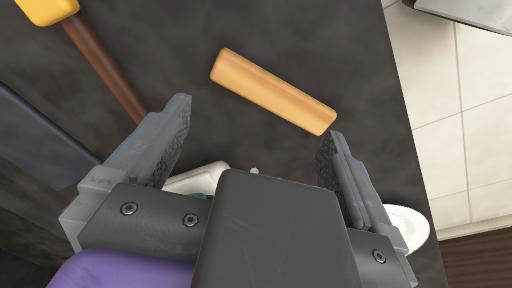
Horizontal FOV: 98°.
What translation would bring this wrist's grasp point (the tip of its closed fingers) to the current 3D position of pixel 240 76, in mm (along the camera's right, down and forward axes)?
(-15, -51, 44)

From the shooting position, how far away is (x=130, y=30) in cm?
19.8

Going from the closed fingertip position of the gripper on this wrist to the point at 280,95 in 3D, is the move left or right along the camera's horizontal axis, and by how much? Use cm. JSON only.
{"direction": "right", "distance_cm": 2.2}

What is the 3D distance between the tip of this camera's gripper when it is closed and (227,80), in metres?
0.073

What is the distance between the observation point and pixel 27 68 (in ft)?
0.738

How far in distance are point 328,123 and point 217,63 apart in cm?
12.3

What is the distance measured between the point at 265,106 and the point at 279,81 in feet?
0.091

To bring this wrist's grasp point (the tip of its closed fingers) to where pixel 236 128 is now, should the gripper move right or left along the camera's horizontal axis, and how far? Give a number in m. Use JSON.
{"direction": "left", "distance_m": 0.023}

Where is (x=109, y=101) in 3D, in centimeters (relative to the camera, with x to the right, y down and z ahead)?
(-16.0, -4.6, 24.2)

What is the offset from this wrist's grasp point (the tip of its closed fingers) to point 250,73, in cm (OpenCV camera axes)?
(-0.6, -5.3, 4.2)

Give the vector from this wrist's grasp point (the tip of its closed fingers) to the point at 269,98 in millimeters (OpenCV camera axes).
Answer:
(12, -33, 56)

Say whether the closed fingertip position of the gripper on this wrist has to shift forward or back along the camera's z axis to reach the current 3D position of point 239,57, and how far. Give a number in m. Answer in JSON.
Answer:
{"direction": "forward", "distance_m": 0.038}

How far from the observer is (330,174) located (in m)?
0.137

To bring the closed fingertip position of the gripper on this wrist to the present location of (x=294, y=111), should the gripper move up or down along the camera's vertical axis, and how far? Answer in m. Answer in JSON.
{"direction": "up", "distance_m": 0.022}

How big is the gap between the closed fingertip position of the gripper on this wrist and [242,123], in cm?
9.3

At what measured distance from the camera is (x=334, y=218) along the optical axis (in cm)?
5.1

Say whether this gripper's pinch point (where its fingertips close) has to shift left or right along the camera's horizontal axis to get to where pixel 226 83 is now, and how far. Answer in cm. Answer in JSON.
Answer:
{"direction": "left", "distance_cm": 2.9}

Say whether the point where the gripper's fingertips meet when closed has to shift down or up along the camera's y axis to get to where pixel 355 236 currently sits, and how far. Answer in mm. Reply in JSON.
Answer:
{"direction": "down", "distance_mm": 42}

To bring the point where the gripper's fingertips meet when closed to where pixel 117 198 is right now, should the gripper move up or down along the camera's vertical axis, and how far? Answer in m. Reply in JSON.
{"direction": "down", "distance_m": 0.027}
